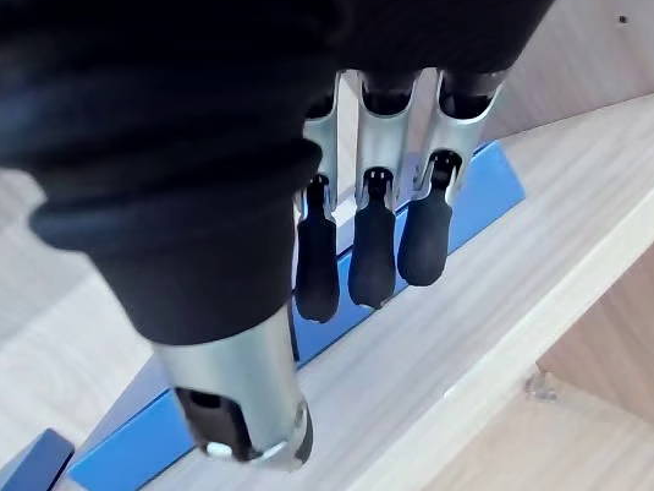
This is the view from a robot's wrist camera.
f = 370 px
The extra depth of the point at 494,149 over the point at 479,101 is 11.5 centimetres.
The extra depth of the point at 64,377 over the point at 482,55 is 32.1 centimetres.
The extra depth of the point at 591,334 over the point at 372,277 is 21.4 centimetres.
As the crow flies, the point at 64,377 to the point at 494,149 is 48.2 centimetres.
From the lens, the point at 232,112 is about 4.8 centimetres away.
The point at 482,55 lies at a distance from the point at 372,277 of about 7.1 centimetres.
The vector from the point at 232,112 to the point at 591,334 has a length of 40.1 centimetres.
